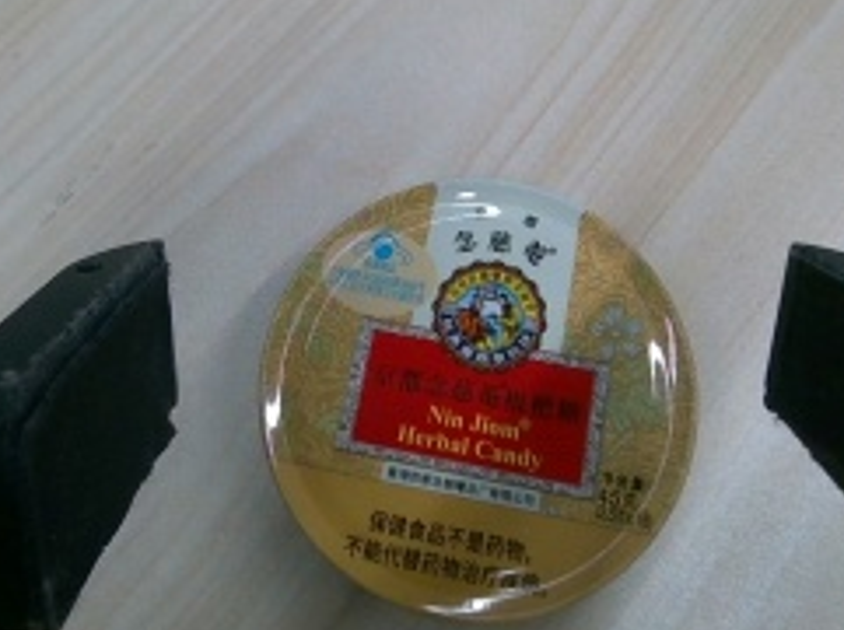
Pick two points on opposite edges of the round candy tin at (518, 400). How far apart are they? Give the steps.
True span ≈ 6.8 cm
Edges: (264, 400), (695, 400)
Span in pixels = 695 − 264 = 431 px
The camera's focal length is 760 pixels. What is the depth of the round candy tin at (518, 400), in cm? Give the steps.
Depth = focal length × true span / span in pixels = 760 × 6.8 / 431 = 12.0 cm
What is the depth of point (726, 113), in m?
0.16
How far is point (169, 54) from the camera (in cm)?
16.6
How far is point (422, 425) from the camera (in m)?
0.12
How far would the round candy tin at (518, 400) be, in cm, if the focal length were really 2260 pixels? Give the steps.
Depth = focal length × true span / span in pixels = 2260 × 6.8 / 431 = 35.7 cm
